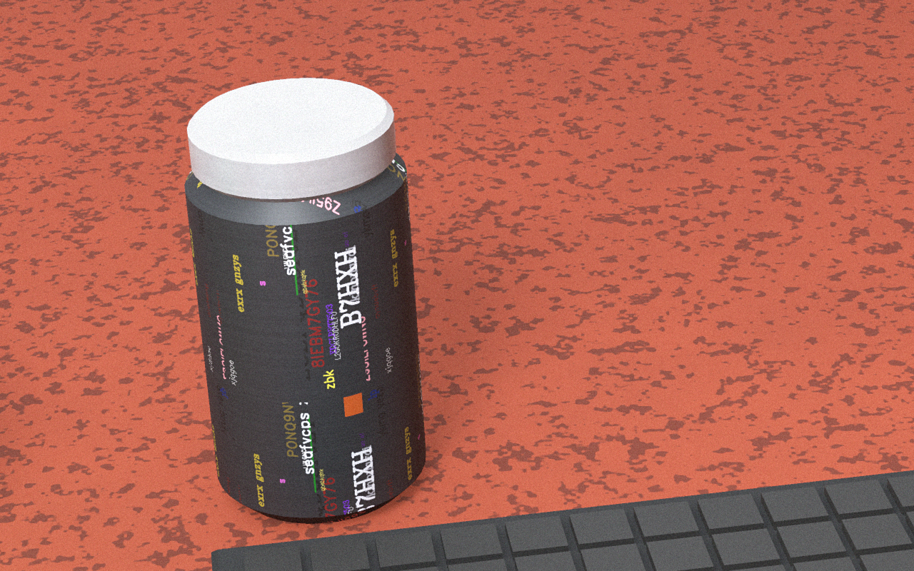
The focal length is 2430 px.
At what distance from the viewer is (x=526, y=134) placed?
3.276 ft

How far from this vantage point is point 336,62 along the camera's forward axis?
1.081 meters

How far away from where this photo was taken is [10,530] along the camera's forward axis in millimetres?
747

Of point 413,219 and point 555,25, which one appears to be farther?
point 555,25

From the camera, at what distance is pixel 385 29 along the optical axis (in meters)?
1.115

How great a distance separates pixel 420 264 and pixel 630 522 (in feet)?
0.702

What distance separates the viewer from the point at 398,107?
103.1 cm

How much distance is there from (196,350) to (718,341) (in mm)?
181

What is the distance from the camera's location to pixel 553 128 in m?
1.003

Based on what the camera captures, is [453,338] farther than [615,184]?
No

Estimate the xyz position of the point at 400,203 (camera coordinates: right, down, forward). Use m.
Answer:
(-0.016, -0.024, 0.711)

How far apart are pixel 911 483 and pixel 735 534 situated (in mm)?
59

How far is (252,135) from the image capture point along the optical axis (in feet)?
2.288

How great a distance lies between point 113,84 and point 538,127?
19.8 centimetres

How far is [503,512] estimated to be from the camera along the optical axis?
29.21 inches

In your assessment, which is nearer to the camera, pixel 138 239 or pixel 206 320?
pixel 206 320

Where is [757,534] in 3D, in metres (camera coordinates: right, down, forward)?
(0.086, 0.071, 0.693)
